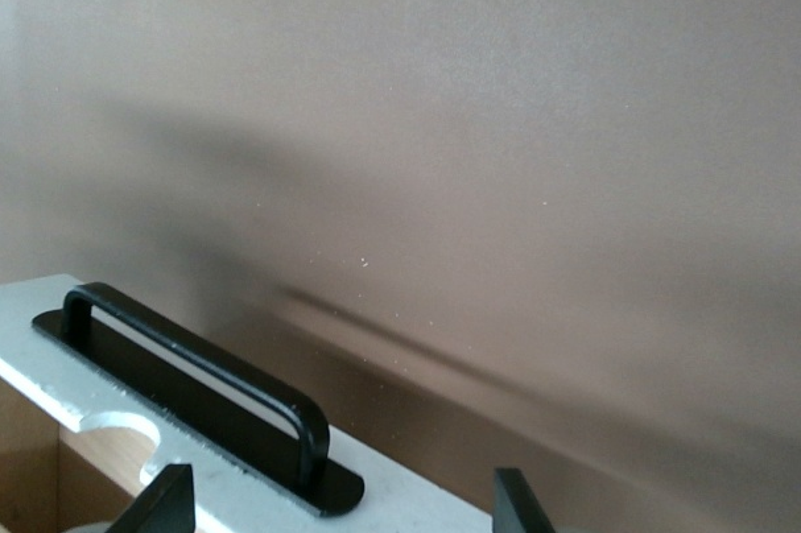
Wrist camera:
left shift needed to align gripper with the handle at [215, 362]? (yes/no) yes
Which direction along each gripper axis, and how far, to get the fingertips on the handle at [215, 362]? 63 mm to the left, 21 mm up, 67 mm forward
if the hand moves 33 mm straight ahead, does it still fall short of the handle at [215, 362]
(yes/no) yes
